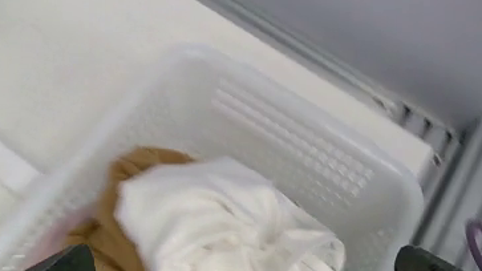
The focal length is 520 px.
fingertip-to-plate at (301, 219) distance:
can't see any plate
